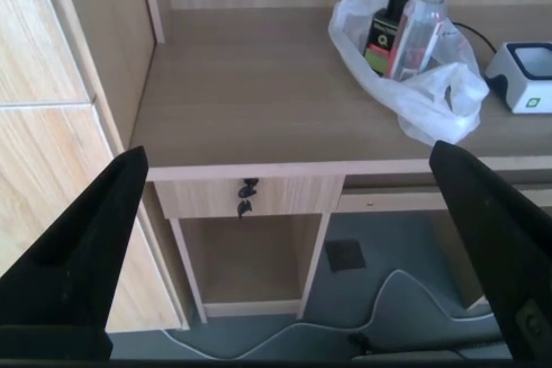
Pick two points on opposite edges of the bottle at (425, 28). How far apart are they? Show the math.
Actual size: about 5.2 cm
Edges: (402, 20), (438, 33)
Apparent size = sqrt((438 - 402)^2 + (33 - 20)^2) = 38 px
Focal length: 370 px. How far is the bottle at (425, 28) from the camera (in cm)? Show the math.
Distance = focal length * actual size / apparent size = 370 * 5.2 / 38 = 50.6 cm
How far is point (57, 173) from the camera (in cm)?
50.5
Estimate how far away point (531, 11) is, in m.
0.81
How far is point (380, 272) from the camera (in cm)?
111.5
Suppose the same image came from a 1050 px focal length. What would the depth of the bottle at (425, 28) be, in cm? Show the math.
Distance = focal length * actual size / apparent size = 1050 * 5.2 / 38 = 143.7 cm
